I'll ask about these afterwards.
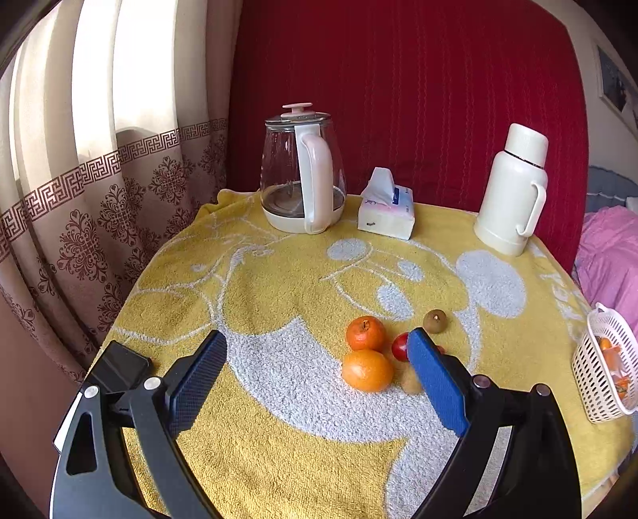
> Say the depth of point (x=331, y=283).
11.8 inches
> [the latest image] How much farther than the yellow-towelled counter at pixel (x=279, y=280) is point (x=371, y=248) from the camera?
2.5 inches
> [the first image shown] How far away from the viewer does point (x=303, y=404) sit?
7.3 inches
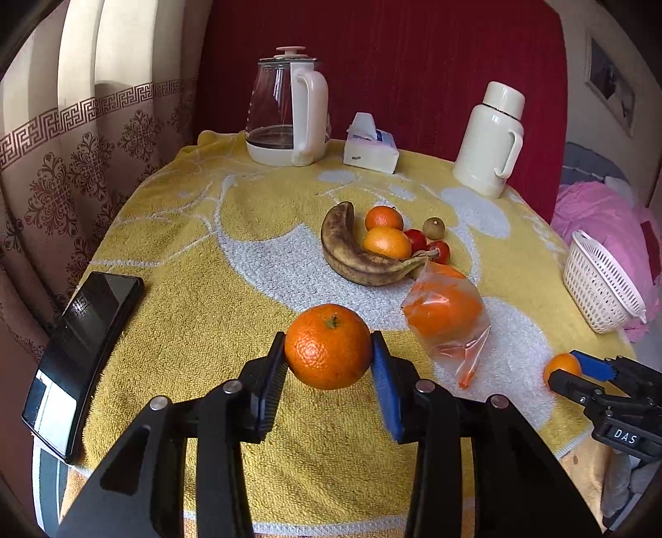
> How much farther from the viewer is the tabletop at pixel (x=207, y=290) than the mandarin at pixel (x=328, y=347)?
3.5 inches
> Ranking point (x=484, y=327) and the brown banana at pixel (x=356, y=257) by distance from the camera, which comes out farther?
the brown banana at pixel (x=356, y=257)
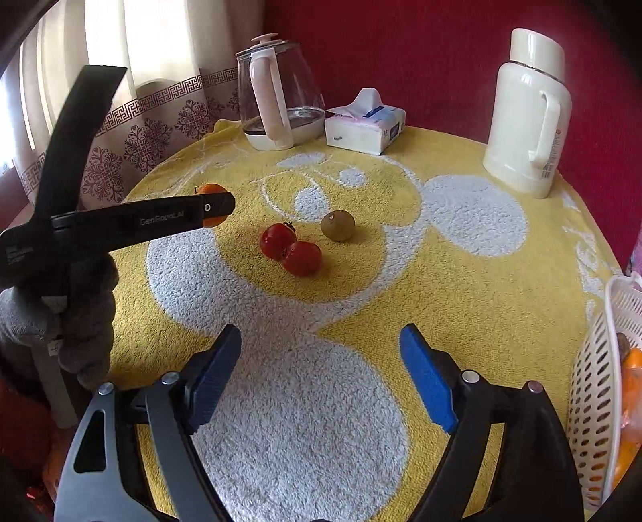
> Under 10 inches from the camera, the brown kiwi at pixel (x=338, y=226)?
yep
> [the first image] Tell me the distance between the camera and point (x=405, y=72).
26.1 inches
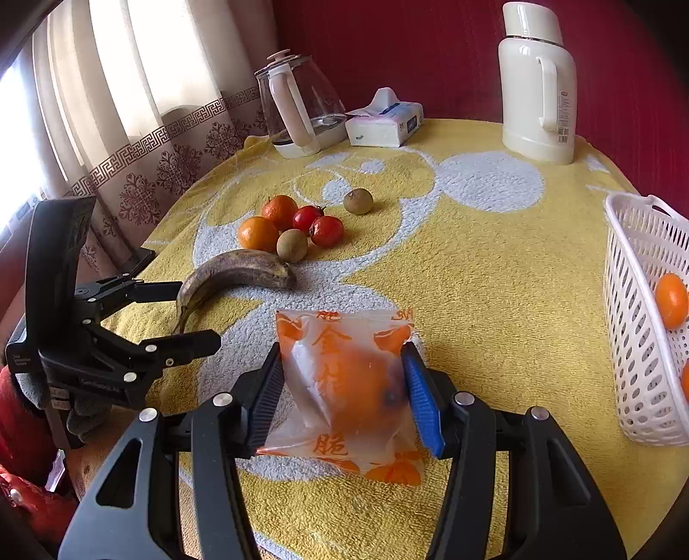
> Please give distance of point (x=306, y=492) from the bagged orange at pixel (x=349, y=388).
2.6 inches
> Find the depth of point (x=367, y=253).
8.4 inches
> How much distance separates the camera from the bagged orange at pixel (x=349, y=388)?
3.6 inches
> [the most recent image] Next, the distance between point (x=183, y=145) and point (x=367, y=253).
30.7 inches
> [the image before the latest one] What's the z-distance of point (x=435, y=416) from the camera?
2.6 inches
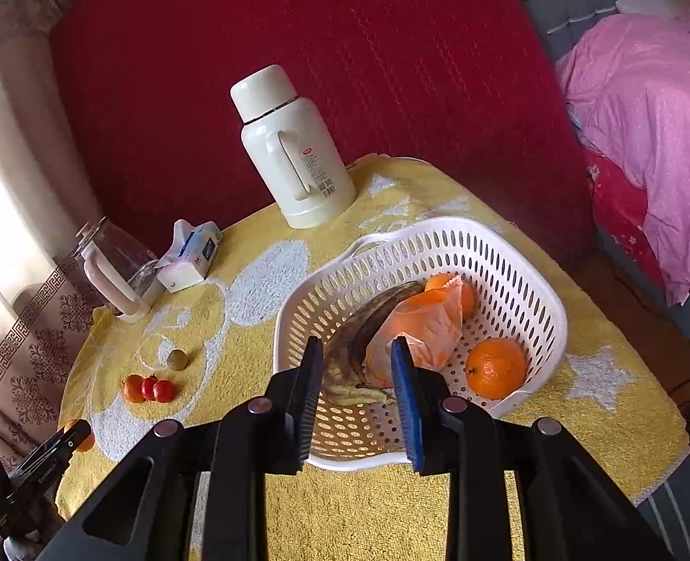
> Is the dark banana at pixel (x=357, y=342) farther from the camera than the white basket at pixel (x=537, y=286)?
yep
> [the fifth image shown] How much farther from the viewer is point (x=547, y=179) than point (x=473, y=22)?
7.8 inches
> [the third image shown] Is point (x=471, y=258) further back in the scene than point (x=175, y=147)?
nope
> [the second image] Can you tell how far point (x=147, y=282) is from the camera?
7.1 inches
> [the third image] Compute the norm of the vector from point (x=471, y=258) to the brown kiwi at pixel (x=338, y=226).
4.6 inches
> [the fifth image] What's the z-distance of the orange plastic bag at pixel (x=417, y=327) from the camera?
7.2 inches
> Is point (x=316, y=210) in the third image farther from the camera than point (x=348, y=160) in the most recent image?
nope
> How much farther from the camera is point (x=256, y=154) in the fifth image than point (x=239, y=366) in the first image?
7.7 inches
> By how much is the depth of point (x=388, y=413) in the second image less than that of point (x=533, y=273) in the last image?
3.2 inches
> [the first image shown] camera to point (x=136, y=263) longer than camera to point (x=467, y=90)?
nope
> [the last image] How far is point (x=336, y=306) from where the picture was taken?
10.1 inches
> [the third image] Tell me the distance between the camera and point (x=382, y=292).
6.7 inches
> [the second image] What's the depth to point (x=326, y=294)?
7.9 inches
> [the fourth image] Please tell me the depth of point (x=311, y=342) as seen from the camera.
4.1 inches
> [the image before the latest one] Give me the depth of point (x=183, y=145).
25.1 inches
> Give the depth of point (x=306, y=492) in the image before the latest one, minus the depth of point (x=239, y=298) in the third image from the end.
-3.2 inches
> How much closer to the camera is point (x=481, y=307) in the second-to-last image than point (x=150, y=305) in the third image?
1.2 inches
